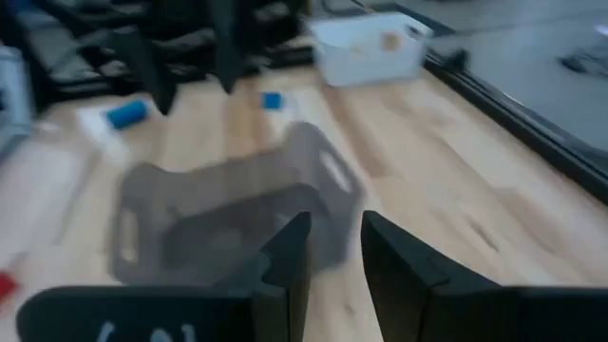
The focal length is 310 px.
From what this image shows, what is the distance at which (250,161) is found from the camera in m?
0.422

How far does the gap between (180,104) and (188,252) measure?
0.335 metres

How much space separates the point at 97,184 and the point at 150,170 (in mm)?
67

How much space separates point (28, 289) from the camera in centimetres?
29.2

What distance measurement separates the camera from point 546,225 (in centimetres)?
31.5

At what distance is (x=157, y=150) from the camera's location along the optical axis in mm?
453

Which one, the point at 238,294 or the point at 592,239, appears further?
the point at 592,239

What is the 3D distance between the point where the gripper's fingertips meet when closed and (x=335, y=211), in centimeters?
23.7

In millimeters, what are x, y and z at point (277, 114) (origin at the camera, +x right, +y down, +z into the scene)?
(-50, -97, 512)

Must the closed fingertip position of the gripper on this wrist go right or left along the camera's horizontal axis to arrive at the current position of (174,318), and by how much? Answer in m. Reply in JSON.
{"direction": "left", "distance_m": 0.026}

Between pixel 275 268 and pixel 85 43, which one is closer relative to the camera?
pixel 275 268

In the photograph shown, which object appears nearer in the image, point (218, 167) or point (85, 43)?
point (85, 43)

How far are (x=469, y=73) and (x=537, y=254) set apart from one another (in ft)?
1.264

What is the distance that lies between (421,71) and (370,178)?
0.333m

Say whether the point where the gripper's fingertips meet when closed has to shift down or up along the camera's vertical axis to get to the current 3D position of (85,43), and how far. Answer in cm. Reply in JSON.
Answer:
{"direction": "up", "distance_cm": 12.3}

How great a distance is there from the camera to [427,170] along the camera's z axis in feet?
1.275

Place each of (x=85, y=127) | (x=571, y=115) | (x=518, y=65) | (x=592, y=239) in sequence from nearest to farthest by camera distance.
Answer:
(x=592, y=239)
(x=85, y=127)
(x=571, y=115)
(x=518, y=65)

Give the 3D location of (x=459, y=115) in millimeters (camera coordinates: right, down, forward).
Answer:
(236, -90, 479)

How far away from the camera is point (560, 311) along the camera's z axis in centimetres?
3.5

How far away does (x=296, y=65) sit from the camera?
654 millimetres

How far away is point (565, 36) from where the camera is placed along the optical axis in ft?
9.650

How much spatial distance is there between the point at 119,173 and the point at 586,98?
2.800 meters

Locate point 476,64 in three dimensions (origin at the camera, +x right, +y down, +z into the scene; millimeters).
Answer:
(1449, -936, 2632)

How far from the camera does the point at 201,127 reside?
494 mm

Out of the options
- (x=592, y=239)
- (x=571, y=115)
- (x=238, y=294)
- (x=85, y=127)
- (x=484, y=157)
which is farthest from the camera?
(x=571, y=115)

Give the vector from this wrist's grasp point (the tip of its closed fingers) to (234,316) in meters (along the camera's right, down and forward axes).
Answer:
(-0.019, -0.002, -0.074)

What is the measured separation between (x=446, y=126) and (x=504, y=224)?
0.186 meters
